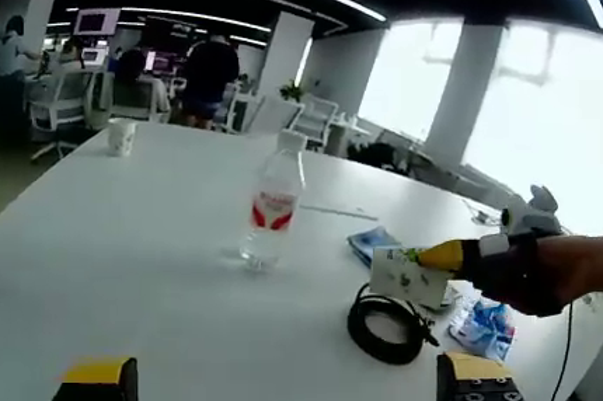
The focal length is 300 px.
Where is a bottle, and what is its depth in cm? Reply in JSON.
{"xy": [282, 182], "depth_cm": 32.5}
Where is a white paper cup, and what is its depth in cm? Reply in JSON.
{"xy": [124, 128], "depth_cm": 57.7}
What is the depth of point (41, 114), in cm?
183.9
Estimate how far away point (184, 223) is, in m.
0.43
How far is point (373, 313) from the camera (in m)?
0.36
